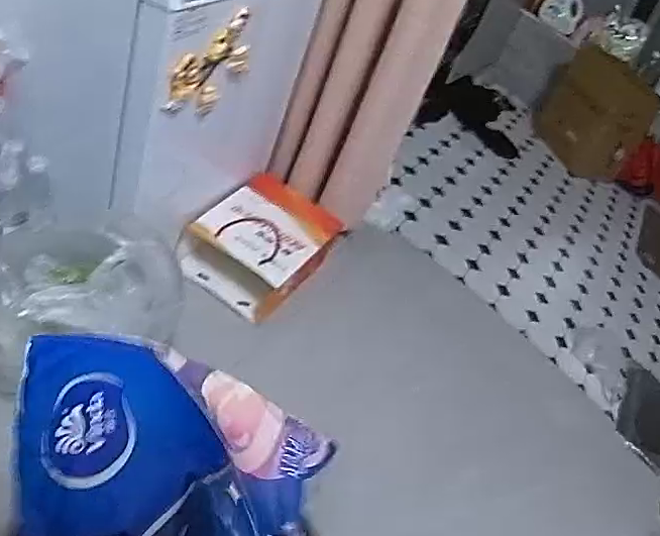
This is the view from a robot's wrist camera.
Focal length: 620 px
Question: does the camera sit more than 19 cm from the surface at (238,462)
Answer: Nope

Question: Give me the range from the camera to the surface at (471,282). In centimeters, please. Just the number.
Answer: 151.6

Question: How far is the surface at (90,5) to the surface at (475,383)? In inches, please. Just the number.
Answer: 39.7

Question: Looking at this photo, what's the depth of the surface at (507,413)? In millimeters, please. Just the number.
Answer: 1256

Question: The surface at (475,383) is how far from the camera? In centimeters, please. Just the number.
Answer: 127.8

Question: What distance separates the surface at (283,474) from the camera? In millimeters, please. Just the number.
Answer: 104

